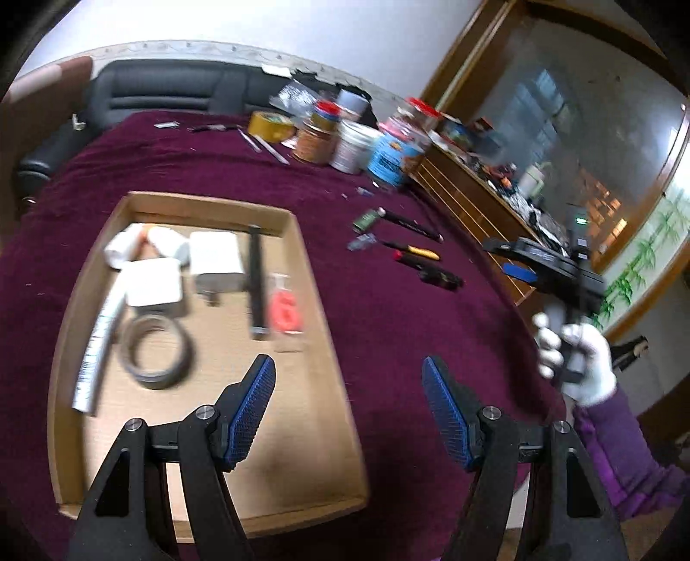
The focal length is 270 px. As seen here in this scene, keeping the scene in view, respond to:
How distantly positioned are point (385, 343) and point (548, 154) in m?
1.356

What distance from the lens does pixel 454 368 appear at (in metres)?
0.302

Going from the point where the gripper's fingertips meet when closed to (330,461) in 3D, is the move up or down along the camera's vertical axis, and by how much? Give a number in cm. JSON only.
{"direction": "down", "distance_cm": 9.5}

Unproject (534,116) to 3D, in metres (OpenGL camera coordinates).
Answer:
(1.013, 0.944, -0.915)

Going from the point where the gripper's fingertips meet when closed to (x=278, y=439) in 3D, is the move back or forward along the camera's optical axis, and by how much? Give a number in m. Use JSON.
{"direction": "forward", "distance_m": 0.039}

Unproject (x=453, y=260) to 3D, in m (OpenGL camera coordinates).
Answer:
(0.214, 0.062, -0.499)

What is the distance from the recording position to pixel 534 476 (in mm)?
56

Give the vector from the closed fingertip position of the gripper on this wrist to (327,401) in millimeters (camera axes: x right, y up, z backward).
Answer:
(-14, -49, -59)

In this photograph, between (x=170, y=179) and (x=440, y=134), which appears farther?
(x=440, y=134)

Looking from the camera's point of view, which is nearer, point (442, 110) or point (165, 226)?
point (165, 226)

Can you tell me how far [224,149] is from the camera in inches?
16.27

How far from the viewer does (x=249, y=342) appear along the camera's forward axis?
0.211 m

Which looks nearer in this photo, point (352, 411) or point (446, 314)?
point (352, 411)

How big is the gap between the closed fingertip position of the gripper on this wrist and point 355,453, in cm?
7.6

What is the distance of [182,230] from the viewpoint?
25.1cm

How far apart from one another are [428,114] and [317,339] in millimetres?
524

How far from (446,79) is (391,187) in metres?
1.412

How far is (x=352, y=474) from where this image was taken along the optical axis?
0.149m

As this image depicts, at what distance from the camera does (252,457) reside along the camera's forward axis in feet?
0.498

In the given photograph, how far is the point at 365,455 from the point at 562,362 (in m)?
0.226

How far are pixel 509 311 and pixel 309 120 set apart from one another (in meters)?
0.566

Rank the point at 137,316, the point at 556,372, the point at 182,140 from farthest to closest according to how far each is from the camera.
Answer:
the point at 182,140 → the point at 556,372 → the point at 137,316

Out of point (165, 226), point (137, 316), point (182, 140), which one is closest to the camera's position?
point (137, 316)

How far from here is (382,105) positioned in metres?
1.562

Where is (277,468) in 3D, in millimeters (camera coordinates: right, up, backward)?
(-49, -126, -154)

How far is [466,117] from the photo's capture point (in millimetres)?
1263

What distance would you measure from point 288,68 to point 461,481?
186.8cm
